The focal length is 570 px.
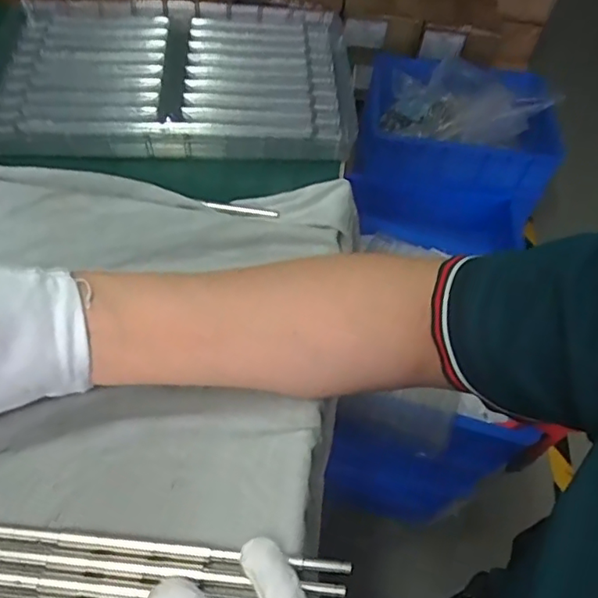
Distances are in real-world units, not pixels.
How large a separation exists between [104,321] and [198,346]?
0.048 metres

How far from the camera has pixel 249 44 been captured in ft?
1.601

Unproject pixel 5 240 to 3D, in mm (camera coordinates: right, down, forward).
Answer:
(-195, -39, 383)

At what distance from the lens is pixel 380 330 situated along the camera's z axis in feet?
1.020

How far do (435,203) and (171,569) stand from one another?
1.201m

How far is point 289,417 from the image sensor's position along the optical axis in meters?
0.324

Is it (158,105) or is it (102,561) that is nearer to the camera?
(102,561)

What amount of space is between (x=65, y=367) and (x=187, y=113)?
23.7 cm

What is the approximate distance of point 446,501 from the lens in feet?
2.889

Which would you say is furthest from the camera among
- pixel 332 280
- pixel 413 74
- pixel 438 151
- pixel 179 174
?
pixel 413 74

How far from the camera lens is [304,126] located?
44.4 centimetres

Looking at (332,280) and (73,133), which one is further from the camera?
(73,133)

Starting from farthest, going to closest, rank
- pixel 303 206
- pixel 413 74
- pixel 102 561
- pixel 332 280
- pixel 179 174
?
pixel 413 74 → pixel 179 174 → pixel 303 206 → pixel 332 280 → pixel 102 561

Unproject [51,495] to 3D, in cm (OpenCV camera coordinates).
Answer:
(-12.8, 10.2, 29.6)

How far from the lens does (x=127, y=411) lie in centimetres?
31.8

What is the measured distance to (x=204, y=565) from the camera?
0.907 feet

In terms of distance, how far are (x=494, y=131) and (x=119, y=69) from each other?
1058 mm

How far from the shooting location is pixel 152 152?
1.413 ft

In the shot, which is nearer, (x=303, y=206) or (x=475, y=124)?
(x=303, y=206)

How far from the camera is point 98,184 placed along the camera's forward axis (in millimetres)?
392

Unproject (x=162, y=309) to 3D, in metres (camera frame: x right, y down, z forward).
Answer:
(-0.068, 0.006, 0.286)

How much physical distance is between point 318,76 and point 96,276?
0.949ft

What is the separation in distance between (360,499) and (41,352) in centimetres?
78.0
